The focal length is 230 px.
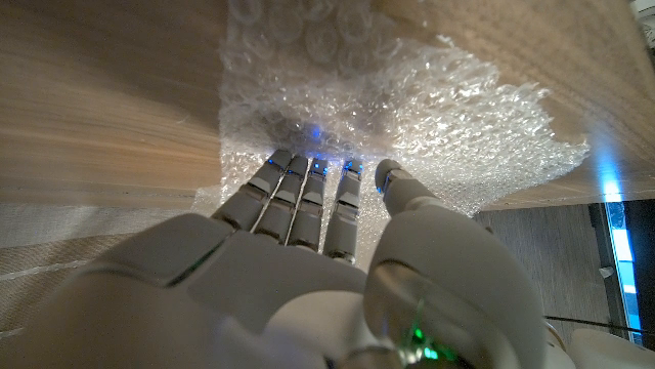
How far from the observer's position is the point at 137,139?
0.414 feet

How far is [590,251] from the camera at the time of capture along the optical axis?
149.2 cm

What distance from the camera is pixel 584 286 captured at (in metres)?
1.464

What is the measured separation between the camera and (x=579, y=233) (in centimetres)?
153.8

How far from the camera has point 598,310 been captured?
1.411 metres

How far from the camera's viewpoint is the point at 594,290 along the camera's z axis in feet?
4.723
